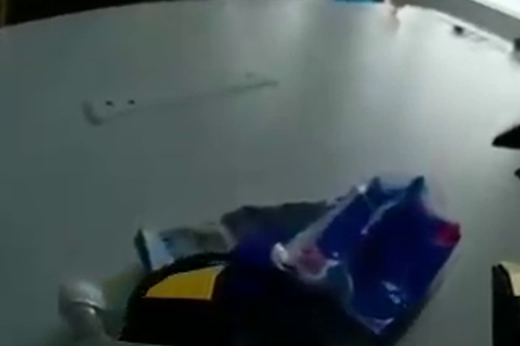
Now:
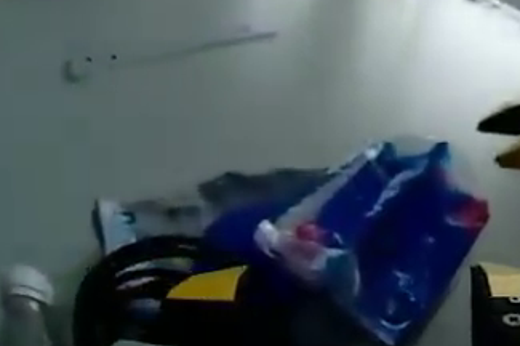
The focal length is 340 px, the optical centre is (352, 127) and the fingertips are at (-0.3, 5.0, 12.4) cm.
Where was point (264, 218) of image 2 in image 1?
[277, 242]
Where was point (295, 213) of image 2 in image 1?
[301, 237]
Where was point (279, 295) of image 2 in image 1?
[292, 298]
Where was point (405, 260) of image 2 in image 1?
[391, 272]
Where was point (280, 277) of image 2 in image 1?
[291, 285]
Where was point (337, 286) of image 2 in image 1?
[336, 291]
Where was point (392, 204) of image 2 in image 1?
[378, 228]
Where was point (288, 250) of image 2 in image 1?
[297, 264]
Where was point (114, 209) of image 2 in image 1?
[155, 236]
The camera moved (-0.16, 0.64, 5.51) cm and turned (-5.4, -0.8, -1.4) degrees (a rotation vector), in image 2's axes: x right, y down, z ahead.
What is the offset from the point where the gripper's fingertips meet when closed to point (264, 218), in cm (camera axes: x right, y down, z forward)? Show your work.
Same point in image 1: (277, 242)
Lens distortion: too large to triangulate
Estimated depth ≈ 20.3 cm
Right of the camera ≈ -5.5 cm
Down from the camera ≈ 5.7 cm
From the fingertips = (right, down, depth) - fingertips = (-5.5, 5.7, 20.3) - (-0.3, 5.0, 12.4) = (-5.2, 0.7, 7.9) cm
Between the fingers? no
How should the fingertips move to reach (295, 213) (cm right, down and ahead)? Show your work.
Same point in image 1: (301, 237)
Lens distortion: too large to triangulate
Estimated depth ≈ 20.8 cm
Right of the camera ≈ -3.7 cm
Down from the camera ≈ 5.5 cm
From the fingertips = (right, down, depth) - fingertips = (-3.7, 5.5, 20.8) - (-0.3, 5.0, 12.4) = (-3.4, 0.5, 8.4) cm
Between the fingers? no
